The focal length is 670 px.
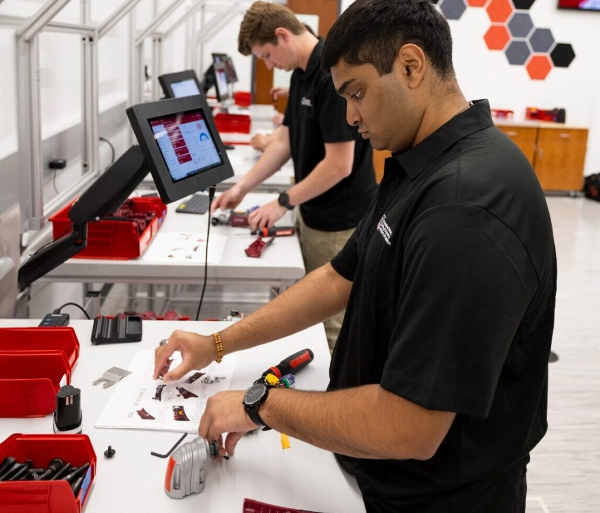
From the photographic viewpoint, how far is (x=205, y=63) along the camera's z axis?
783 cm

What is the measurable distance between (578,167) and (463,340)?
725 cm

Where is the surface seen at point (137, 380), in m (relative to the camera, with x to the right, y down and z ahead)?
(-0.34, 0.26, 1.38)

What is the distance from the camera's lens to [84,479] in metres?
1.01

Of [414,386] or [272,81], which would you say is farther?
[272,81]

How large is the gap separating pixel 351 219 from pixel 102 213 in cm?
119

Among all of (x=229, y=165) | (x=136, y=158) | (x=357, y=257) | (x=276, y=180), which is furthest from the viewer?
(x=276, y=180)

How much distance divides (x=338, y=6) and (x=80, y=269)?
21.1ft

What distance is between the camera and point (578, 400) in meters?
3.08

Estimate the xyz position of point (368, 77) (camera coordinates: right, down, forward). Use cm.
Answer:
(10, -27, 102)

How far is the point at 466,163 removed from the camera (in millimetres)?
942

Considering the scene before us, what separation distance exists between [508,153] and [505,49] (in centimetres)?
703

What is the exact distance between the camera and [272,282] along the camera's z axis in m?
2.15

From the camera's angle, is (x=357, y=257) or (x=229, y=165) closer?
(x=357, y=257)

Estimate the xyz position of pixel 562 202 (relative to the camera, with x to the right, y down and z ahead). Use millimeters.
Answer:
(2847, -584, 7223)

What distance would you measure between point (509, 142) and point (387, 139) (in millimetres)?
189

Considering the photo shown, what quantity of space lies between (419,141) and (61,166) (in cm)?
199

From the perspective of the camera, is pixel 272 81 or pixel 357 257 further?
pixel 272 81

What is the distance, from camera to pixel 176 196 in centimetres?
174

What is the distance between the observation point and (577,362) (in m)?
3.47

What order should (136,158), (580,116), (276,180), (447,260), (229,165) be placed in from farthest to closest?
(580,116), (276,180), (229,165), (136,158), (447,260)

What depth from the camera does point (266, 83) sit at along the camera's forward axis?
26.5ft

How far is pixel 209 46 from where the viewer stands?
7.94m
